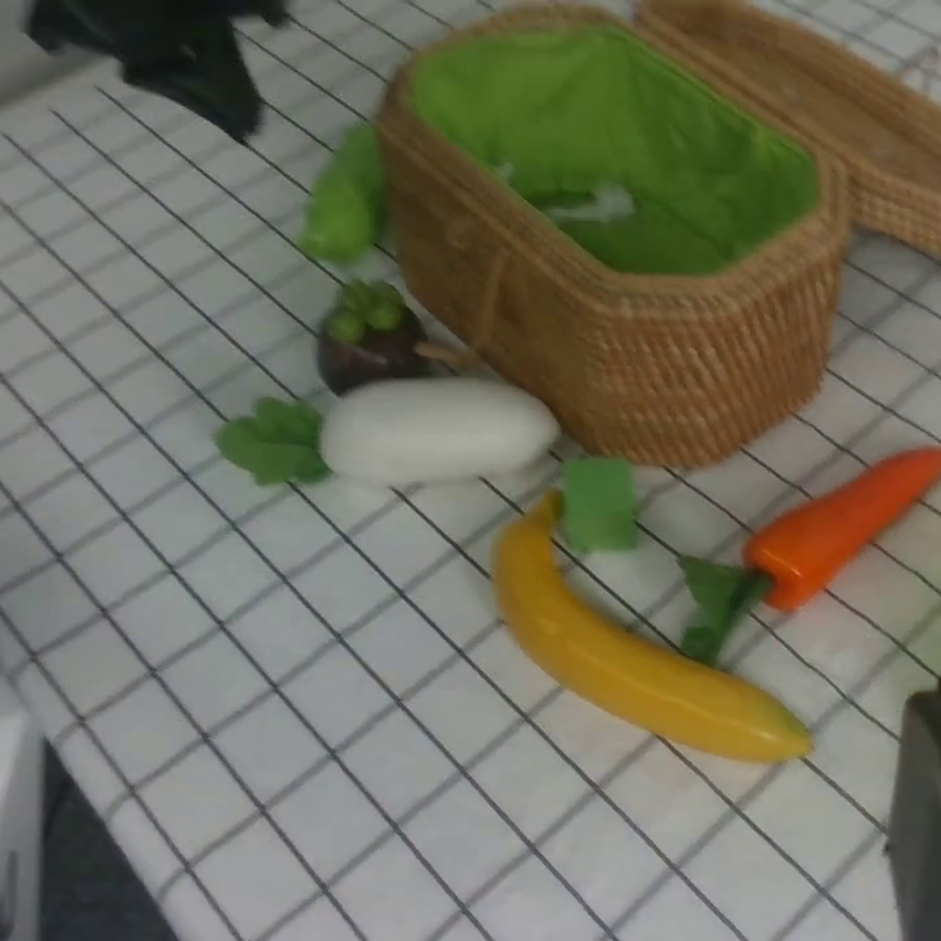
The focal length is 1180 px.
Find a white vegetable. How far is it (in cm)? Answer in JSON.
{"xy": [414, 429], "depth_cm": 62.5}
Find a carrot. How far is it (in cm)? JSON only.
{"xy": [816, 537], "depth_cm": 57.6}
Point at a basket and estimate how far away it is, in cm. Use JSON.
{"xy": [671, 361], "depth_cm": 58.7}
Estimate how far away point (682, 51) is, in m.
0.687
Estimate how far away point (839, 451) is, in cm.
65.0
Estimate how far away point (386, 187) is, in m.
0.706
